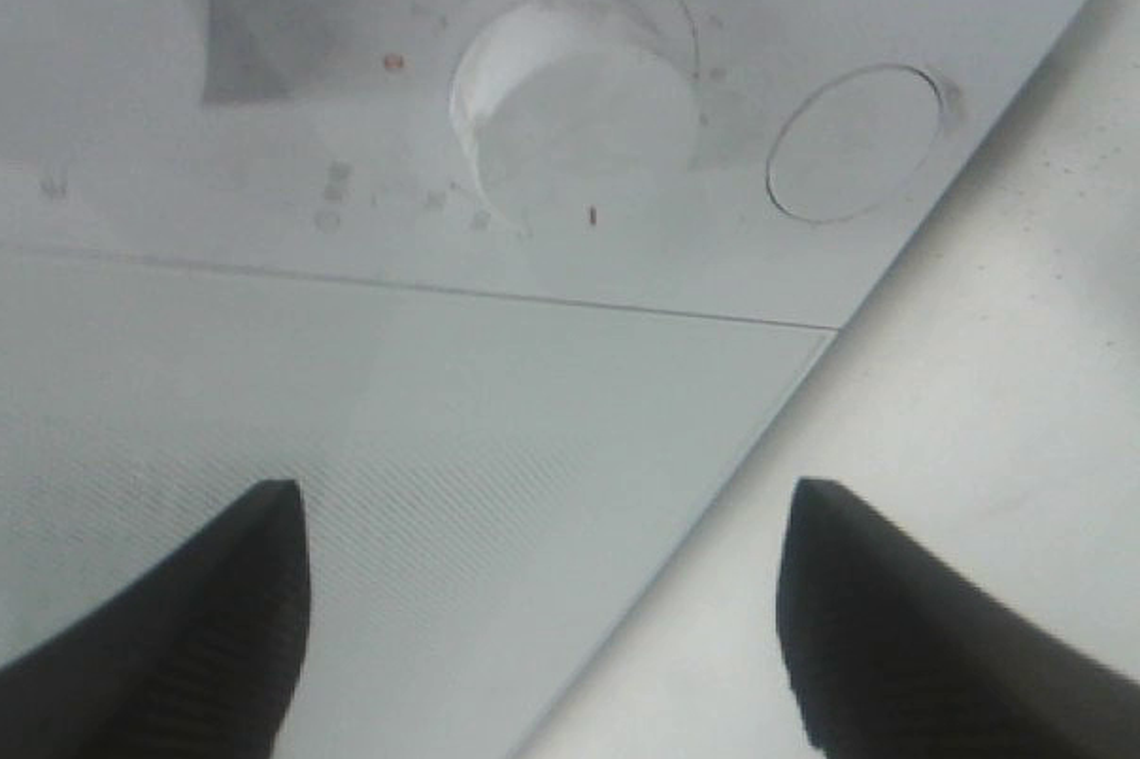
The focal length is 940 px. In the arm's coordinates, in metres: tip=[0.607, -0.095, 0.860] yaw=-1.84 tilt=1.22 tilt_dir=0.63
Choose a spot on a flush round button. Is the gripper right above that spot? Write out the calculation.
Flush round button: pixel (852, 146)
Spot straight below the gripper: (1133, 553)
Gap right in the image ~ -0.012 m
Gap up in the image ~ 0.076 m
Image right, in the arm's axes = (cos(yaw), sin(yaw)) = (cos(-1.84), sin(-1.84)) = (-0.266, -0.964)
Image up, in the arm's axes = (-sin(yaw), cos(yaw)) = (0.964, -0.266)
Move = gap right * image right + gap up * image up = -0.012 * (-0.266, -0.964) + 0.076 * (0.964, -0.266) = (0.076, -0.009) m
New position = tip + move = (0.607, -0.095) + (0.076, -0.009) = (0.683, -0.104) m
Length of the move = sqrt(0.076**2 + (-0.009)**2) = 0.077 m
Lined up (within 0.02 m)? 0.077 >= 0.02, so no
